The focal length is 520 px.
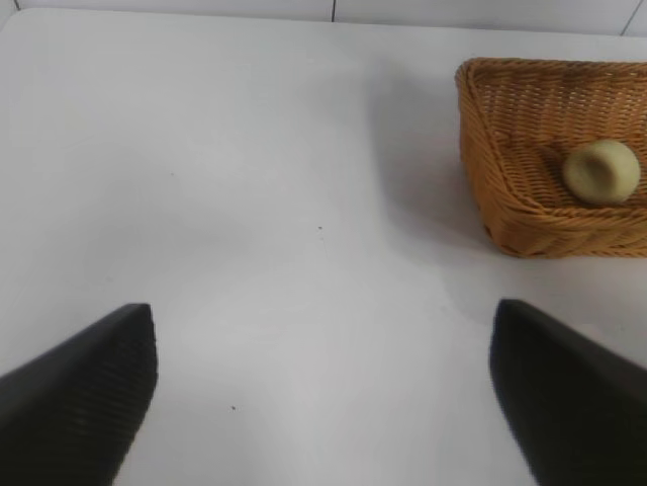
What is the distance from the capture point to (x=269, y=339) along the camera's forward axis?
0.382 m

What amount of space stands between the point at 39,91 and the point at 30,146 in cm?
8.3

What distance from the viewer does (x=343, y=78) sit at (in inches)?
23.46

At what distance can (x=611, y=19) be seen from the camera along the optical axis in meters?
0.690

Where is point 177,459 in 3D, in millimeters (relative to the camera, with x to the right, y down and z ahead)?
(-95, 143, 327)

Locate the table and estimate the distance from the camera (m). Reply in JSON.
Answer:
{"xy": [253, 201], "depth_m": 0.467}

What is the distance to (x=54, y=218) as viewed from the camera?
438 mm

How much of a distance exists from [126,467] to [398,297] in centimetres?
22.2

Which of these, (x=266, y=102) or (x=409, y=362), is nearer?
(x=409, y=362)

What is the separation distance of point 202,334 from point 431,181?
255 millimetres

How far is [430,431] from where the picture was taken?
35.0 cm

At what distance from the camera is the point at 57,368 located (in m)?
0.088

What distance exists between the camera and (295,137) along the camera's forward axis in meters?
0.528

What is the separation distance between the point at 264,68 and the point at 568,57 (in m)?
0.382

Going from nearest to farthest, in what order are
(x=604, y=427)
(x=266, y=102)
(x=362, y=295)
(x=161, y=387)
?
1. (x=604, y=427)
2. (x=161, y=387)
3. (x=362, y=295)
4. (x=266, y=102)

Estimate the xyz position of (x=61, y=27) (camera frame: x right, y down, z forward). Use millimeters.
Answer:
(-311, -234, 610)

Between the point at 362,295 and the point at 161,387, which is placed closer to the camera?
the point at 161,387

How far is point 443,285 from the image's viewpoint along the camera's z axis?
1.397ft
